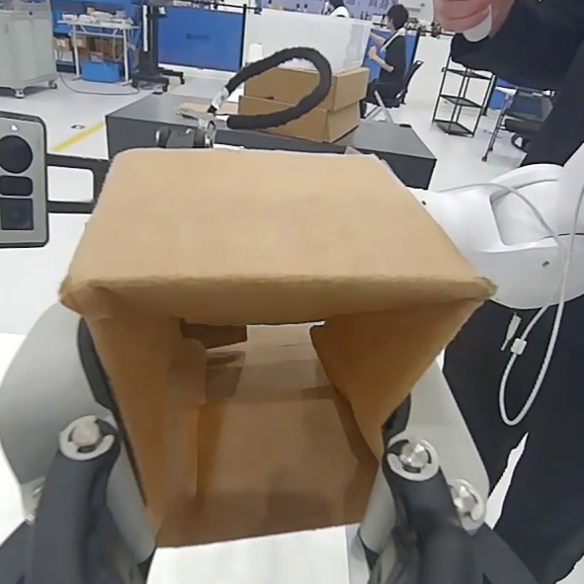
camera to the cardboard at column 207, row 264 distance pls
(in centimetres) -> 8.2
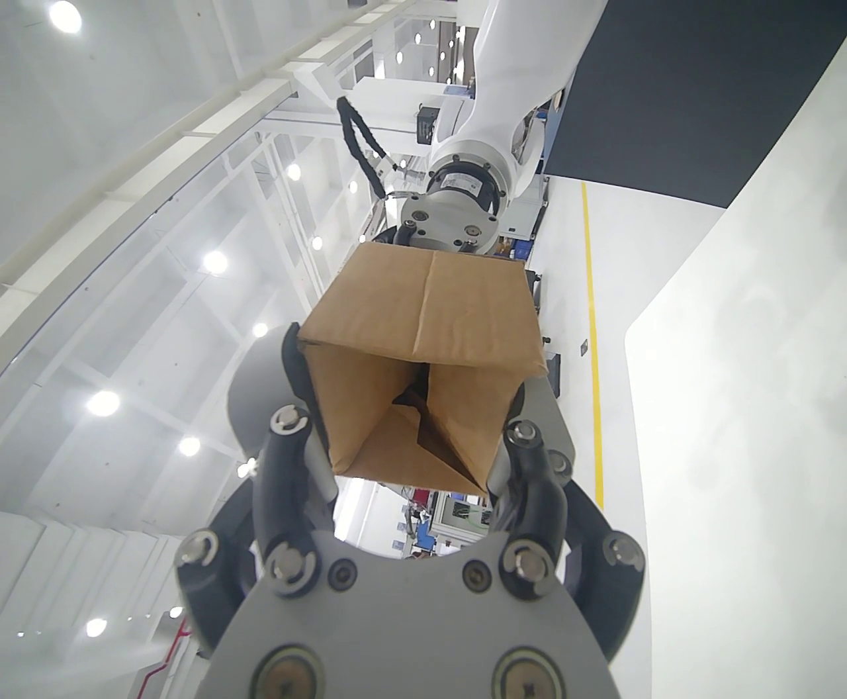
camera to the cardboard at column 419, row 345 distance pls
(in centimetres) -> 10.5
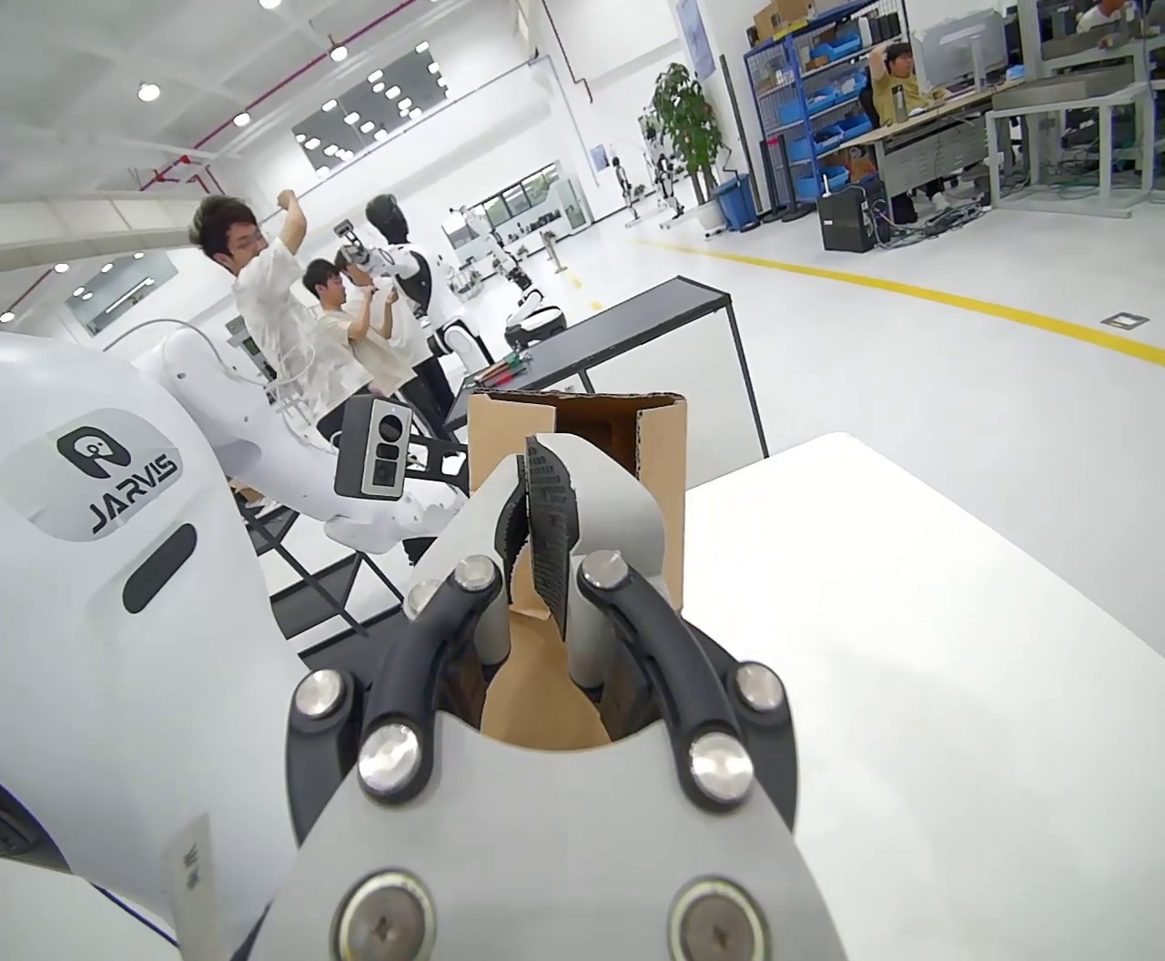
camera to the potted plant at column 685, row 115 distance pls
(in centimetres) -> 435.6
